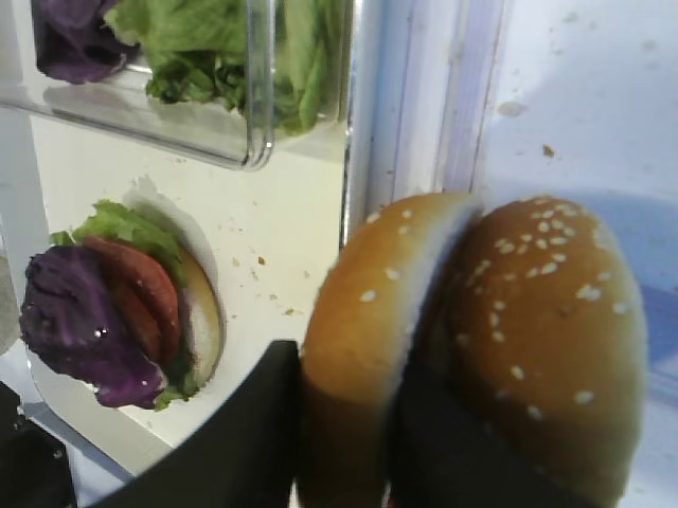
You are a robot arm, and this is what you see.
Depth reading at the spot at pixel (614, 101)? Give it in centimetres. 14.0
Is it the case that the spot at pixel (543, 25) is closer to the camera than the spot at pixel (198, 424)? Yep.
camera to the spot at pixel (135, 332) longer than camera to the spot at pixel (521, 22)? Yep.
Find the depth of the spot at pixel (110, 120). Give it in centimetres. 19.5
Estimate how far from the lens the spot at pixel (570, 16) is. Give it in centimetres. 14.0
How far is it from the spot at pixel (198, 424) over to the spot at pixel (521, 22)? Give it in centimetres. 27.0
